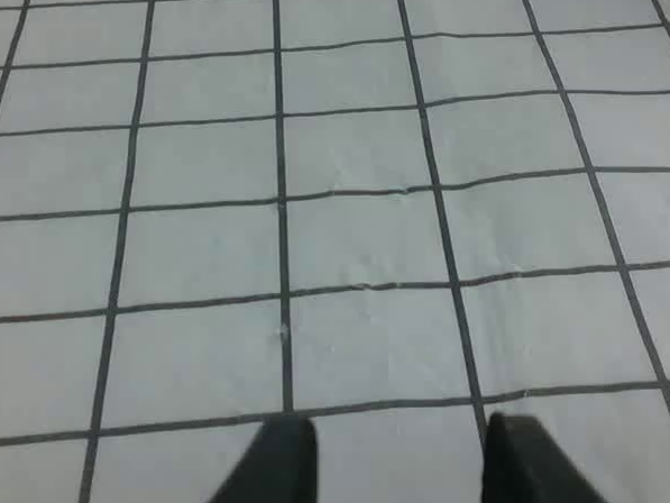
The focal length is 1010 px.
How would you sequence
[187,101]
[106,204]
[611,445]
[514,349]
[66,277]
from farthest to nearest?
1. [187,101]
2. [106,204]
3. [66,277]
4. [514,349]
5. [611,445]

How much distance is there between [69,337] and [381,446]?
0.303ft

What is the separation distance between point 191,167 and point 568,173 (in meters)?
0.121

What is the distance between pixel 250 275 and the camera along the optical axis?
11.62 inches

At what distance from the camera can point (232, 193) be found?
319mm

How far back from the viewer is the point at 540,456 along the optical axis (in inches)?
4.06

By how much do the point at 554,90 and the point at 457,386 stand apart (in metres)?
0.132

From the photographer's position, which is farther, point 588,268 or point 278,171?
point 278,171

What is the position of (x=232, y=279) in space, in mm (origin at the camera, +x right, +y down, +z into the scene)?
(-30, 8, 295)

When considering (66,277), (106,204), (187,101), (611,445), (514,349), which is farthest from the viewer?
(187,101)

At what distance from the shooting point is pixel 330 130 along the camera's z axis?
339 mm

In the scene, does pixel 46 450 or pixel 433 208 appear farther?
pixel 433 208

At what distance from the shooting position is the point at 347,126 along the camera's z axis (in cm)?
34.0

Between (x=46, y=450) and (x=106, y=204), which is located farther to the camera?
(x=106, y=204)

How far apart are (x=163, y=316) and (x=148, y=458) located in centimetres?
4.6

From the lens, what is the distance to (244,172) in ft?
1.069

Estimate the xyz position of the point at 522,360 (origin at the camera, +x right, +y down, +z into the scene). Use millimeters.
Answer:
(50, 29, 271)

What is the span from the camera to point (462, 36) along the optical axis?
1.228 feet

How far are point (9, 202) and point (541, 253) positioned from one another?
0.540 feet

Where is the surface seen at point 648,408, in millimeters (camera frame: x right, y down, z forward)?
(80, 40, 259)

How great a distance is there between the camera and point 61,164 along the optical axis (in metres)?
0.331

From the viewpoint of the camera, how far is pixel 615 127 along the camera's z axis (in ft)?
1.102

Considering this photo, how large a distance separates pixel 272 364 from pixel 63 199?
0.313 feet
